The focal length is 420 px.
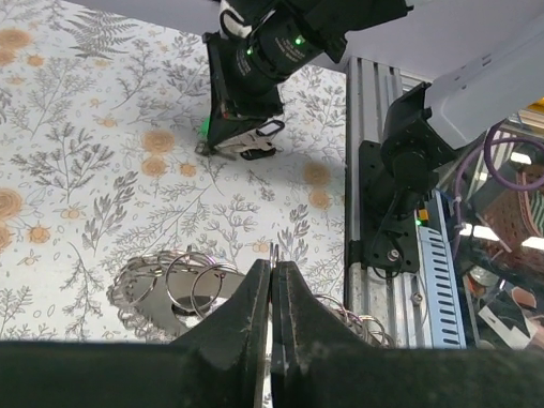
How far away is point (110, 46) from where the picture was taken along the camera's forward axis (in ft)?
1.991

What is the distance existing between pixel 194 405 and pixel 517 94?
0.405 m

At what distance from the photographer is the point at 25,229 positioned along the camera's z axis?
16.28 inches

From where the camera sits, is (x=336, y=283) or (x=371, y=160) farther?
(x=371, y=160)

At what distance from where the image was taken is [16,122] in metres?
0.490

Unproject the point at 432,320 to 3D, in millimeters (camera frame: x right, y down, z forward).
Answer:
(175, 128, 447)

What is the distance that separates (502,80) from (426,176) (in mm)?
118

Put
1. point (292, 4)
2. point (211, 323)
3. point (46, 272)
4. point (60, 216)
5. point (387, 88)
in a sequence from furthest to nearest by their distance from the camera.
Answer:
point (387, 88), point (60, 216), point (46, 272), point (292, 4), point (211, 323)

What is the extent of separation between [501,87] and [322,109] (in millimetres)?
297

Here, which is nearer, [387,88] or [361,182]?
[361,182]

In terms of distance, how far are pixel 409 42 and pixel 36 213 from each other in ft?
2.023

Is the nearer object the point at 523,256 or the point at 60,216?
the point at 60,216

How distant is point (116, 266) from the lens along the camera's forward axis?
41.1 cm

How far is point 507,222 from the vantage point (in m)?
0.564

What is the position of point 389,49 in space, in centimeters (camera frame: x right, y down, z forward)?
(20.2, -26.5, 71.8)

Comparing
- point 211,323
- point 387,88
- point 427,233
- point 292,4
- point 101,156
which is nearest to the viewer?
point 211,323

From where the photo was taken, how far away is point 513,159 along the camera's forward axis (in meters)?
0.651

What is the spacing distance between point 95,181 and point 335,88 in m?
0.390

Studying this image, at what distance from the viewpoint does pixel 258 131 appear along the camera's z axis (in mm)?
559

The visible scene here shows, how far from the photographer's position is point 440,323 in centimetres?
44.7

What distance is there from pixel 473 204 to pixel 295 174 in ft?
0.841

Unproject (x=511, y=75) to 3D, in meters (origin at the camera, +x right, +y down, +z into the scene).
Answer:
(0.202, -0.109, 0.348)

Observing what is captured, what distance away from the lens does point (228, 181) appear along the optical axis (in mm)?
504
